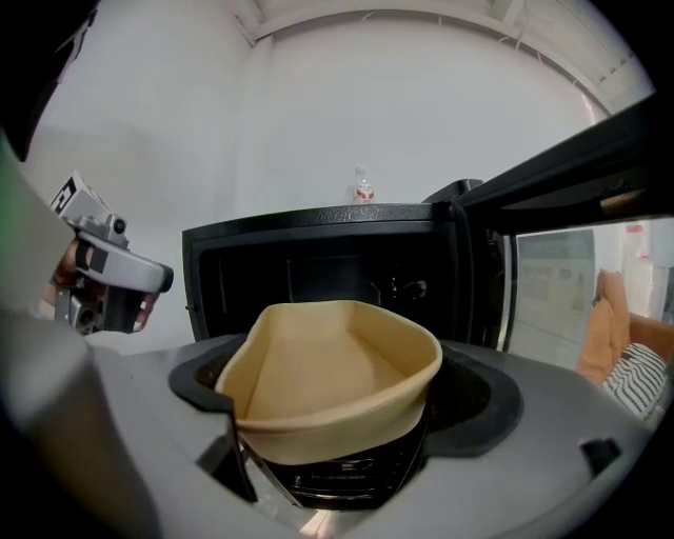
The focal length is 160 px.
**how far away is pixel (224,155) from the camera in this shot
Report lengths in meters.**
0.556

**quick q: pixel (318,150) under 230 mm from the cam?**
no

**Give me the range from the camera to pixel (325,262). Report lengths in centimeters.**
45.9

